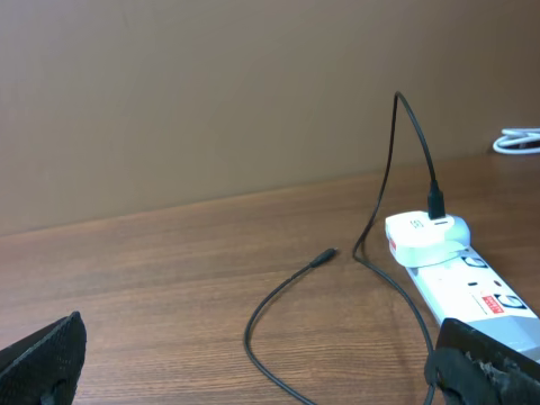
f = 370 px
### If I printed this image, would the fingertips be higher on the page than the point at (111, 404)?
yes

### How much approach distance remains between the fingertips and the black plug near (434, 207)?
24.0 cm

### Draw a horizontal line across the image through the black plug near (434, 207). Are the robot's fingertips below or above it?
below

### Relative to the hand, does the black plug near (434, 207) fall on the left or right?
right

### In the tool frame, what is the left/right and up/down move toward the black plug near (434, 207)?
right 16.3 cm, down 7.7 cm

